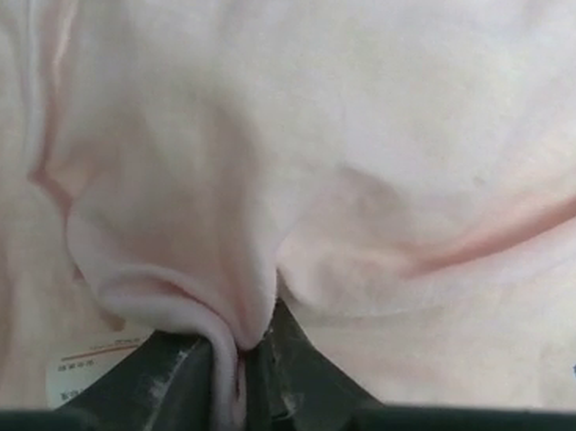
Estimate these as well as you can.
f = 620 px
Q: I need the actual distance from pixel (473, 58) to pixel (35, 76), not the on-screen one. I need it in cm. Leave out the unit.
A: 10.2
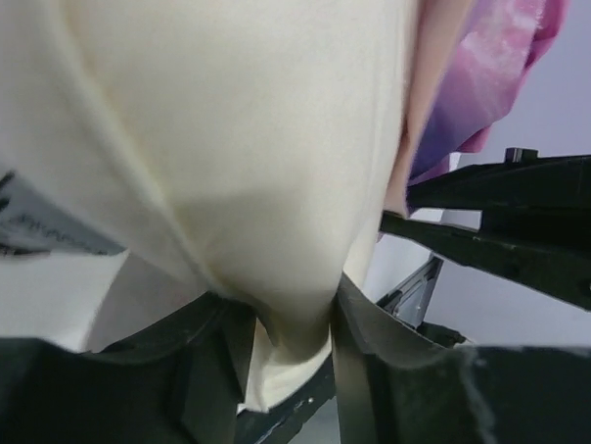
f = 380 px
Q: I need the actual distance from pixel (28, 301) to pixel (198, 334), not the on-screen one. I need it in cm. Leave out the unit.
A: 14.7
